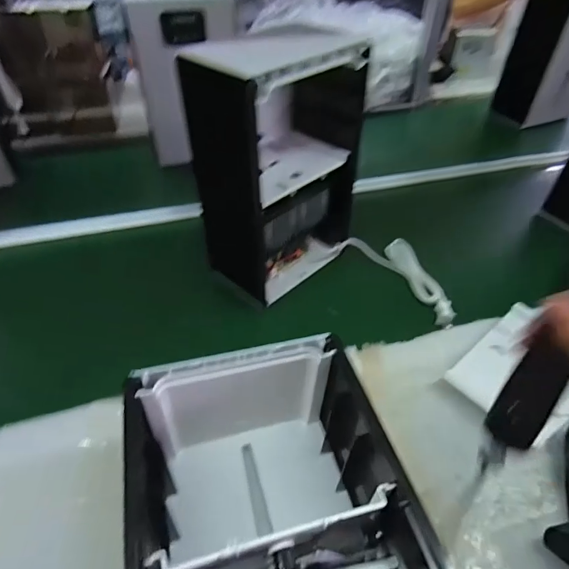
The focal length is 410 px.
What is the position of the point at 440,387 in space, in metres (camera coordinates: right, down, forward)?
(0.195, 0.128, 0.510)

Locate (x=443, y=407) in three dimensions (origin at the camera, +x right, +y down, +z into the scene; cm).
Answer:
(19.4, 14.9, 49.6)

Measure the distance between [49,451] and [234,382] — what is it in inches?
8.84

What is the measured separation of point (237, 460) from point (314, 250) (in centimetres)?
39.1

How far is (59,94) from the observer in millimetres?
1183

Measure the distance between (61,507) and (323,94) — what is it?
1.988 ft

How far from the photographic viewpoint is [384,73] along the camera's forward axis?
4.091ft

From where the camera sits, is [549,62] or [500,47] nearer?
[549,62]

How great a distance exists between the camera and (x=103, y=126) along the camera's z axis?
118.9cm

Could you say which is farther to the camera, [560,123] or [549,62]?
[560,123]

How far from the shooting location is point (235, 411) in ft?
1.552

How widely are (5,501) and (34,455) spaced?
4.8 centimetres

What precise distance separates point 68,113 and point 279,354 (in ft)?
3.814

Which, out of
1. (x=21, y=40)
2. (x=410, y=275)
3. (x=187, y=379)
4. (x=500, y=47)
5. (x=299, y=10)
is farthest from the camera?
(x=500, y=47)

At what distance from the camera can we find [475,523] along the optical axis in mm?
422

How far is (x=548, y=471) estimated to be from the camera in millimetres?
459

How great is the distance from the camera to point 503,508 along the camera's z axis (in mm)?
428

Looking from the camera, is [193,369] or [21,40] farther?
[21,40]

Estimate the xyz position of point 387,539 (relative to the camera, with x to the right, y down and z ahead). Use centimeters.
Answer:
(8.5, 21.2, 33.8)

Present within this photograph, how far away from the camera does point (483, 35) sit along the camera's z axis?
146.9cm

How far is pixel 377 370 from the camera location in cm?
55.0

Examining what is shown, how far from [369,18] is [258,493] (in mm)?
1367

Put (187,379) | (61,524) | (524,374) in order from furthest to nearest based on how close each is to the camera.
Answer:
(61,524) → (187,379) → (524,374)
